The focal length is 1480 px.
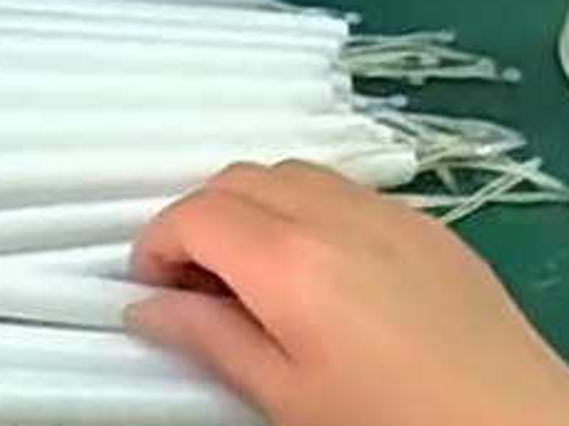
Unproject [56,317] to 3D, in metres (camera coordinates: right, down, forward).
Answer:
(-0.063, 0.029, 0.409)

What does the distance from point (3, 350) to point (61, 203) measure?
46mm

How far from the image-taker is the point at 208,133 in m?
0.43

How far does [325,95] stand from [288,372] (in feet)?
0.38

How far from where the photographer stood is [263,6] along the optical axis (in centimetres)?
51.5

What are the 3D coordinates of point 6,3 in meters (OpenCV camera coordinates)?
(-0.091, -0.069, 0.482)

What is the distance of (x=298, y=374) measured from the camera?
37.5cm

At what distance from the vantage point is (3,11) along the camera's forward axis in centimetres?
47.8

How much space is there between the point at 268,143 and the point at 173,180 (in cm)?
3.0

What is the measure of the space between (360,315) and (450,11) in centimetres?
20.2

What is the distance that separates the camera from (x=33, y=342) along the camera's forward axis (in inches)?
15.87

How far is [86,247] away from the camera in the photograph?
41.6cm

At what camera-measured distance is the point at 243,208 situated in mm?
383

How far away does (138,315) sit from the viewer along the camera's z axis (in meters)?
0.41

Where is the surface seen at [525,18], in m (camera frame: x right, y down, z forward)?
(0.083, -0.068, 0.534)

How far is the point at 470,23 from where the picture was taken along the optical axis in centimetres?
53.2
